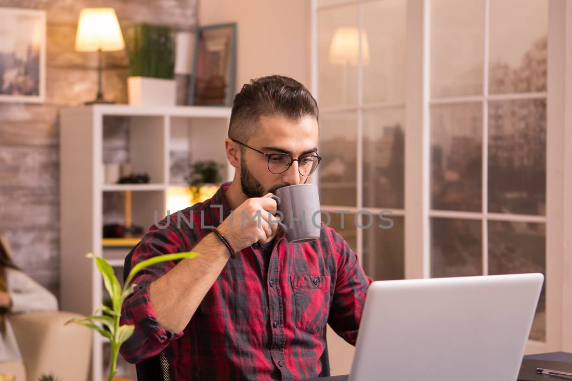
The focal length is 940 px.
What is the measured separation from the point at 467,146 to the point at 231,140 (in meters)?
1.88

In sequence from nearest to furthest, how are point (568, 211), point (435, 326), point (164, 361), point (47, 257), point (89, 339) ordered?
point (435, 326) < point (164, 361) < point (568, 211) < point (89, 339) < point (47, 257)

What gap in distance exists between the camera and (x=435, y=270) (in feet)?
12.8

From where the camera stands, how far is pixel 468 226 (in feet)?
12.3

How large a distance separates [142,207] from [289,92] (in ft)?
9.79

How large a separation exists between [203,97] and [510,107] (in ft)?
6.60

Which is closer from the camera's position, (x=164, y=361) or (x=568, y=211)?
(x=164, y=361)

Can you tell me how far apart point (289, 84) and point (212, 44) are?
122 inches

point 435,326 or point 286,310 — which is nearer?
point 435,326

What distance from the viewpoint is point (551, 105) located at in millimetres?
3374

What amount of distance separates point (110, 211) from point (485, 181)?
6.82ft

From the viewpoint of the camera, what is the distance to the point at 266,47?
4807 mm

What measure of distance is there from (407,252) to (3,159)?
2.07 m

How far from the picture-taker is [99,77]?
469 centimetres

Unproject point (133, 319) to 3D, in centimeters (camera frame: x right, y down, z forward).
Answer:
(-28, 24, 174)

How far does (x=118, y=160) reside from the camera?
496 centimetres

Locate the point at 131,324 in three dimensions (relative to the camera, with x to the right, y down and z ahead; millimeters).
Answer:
(-286, 249, 1735)

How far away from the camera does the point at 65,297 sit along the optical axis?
478cm

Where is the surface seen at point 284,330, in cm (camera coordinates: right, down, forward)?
(0, 30, 201)

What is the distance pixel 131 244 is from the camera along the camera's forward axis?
4.67 meters

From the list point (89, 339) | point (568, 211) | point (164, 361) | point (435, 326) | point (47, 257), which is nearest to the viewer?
point (435, 326)

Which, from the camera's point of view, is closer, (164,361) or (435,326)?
(435,326)

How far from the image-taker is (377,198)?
4195 mm
